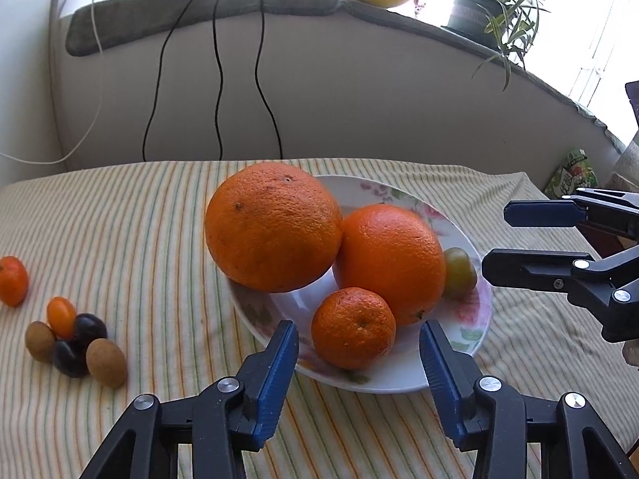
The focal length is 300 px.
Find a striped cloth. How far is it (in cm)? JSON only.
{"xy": [355, 474], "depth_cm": 11.9}
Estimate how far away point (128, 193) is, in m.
0.211
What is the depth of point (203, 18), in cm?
26.4
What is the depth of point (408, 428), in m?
0.143
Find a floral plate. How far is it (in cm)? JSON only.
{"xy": [398, 371], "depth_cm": 14.6}
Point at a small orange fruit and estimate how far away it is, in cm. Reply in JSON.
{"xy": [352, 325], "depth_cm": 12.1}
